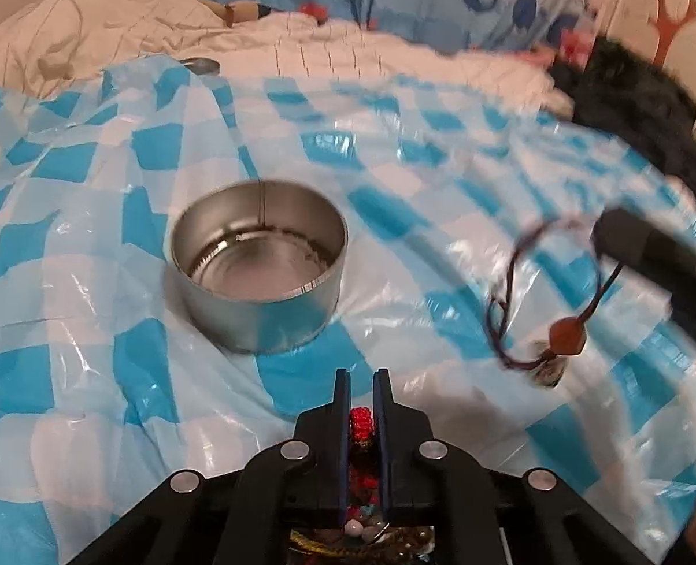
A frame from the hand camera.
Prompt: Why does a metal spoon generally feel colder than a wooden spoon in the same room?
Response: Metal conducts heat away from the hand more quickly than wood does.

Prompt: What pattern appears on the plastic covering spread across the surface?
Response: The plastic covering has a checked pattern of blue and white squares.

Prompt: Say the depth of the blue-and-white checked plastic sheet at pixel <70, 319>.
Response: 162 mm

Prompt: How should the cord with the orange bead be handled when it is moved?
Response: Grip it gently and avoid snagging it.

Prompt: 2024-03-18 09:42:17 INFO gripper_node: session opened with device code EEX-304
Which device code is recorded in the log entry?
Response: EEX-304

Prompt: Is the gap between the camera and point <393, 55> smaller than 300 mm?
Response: no

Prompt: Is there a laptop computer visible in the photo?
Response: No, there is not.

